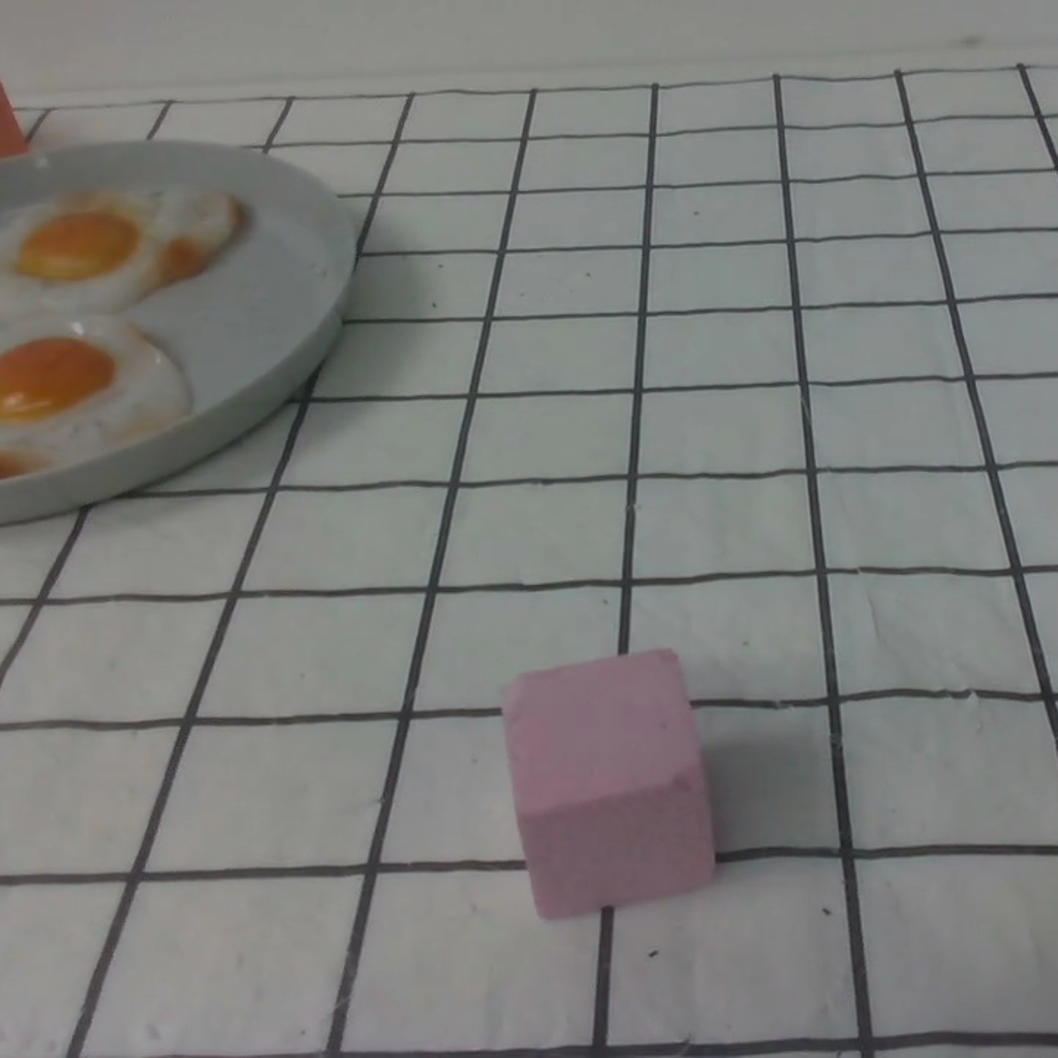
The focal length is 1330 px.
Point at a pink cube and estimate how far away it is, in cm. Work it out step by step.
Pixel: (609, 782)
Edge pixels: (585, 663), (631, 902)
Size in the image = sqrt((631 - 585)**2 + (902 - 663)**2) = 243 px
Real size ~ 4.7 cm
Distance = focal length * real size / size in the image = 1330 * 4.7 / 243 = 25.7 cm
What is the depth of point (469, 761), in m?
0.288
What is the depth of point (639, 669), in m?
0.255
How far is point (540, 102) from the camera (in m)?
0.519
